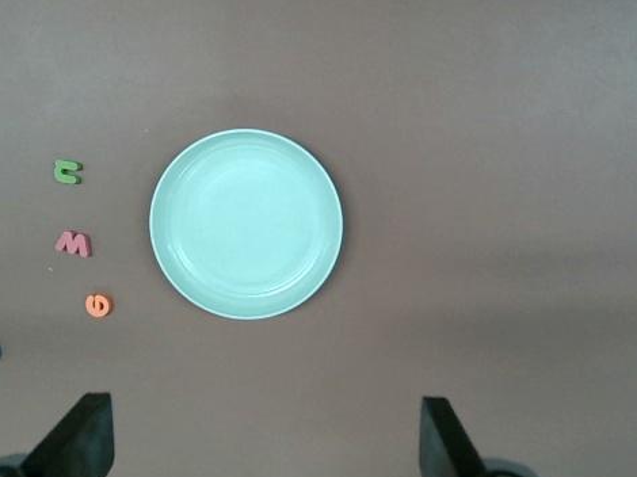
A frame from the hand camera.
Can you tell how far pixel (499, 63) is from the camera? approximately 0.531 metres
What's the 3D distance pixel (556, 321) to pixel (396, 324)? approximately 0.175 metres
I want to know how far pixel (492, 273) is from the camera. approximately 0.572 metres
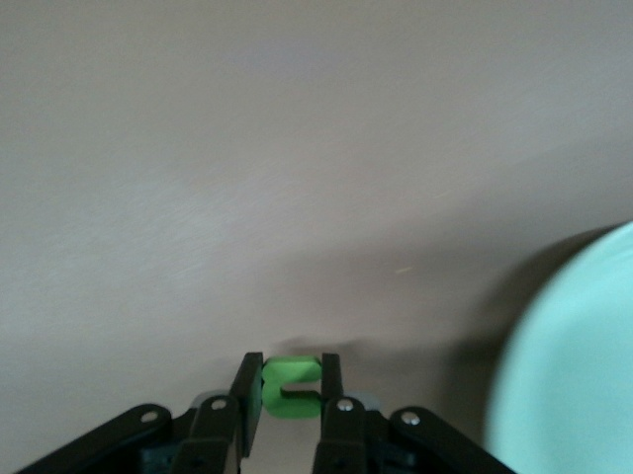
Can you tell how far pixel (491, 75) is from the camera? approximately 0.177 metres
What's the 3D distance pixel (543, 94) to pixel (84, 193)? approximately 0.225 metres
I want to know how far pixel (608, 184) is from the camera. approximately 0.173 metres
